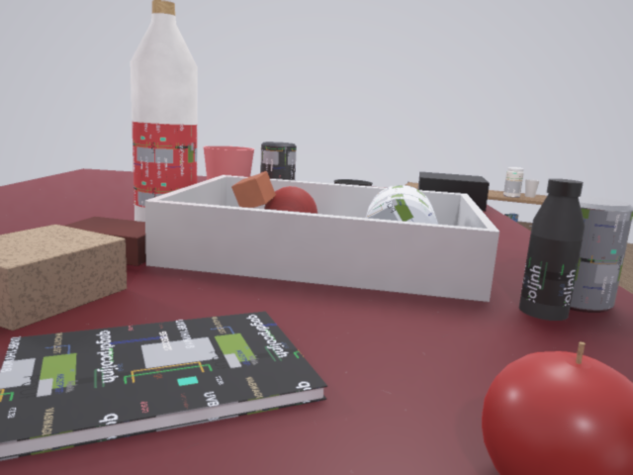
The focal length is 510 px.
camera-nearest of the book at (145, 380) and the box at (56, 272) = the book
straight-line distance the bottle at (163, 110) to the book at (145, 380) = 443 mm
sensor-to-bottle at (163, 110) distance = 672 mm
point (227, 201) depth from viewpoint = 816 mm
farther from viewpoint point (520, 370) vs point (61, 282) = point (61, 282)
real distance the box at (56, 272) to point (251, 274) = 201 mm
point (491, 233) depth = 516 mm
